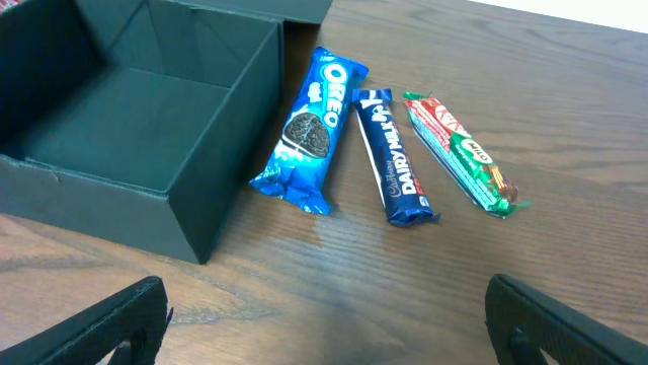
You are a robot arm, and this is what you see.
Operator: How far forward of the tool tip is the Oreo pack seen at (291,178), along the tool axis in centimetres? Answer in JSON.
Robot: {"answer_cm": 12.9}
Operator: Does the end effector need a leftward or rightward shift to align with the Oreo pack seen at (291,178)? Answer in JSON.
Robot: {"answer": "left"}
